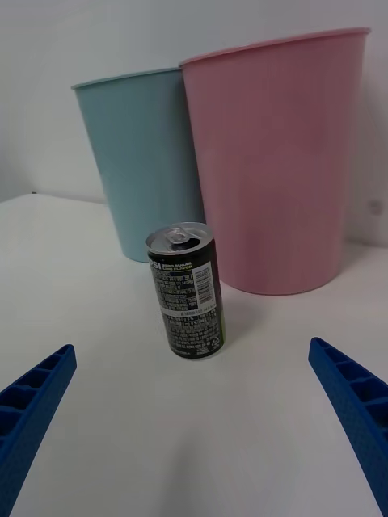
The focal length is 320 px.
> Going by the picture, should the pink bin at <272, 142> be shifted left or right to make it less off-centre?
left
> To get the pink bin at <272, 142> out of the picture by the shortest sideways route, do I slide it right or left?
right
